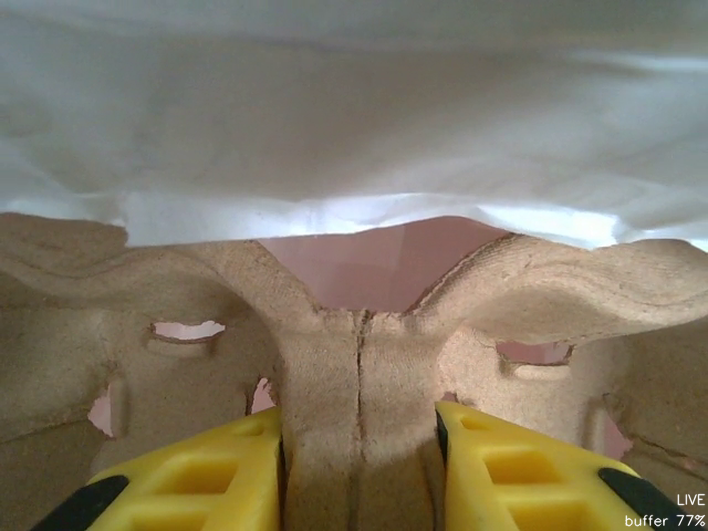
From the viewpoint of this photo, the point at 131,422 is 11cm away.
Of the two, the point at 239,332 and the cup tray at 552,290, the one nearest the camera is the cup tray at 552,290.
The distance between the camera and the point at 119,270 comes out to 9cm.
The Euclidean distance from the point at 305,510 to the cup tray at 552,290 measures 6cm.
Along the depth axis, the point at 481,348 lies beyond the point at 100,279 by 2cm.
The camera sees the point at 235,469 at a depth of 7cm.
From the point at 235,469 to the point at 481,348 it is 7cm.
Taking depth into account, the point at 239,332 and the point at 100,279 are 4cm apart.
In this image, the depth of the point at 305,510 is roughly 7cm.
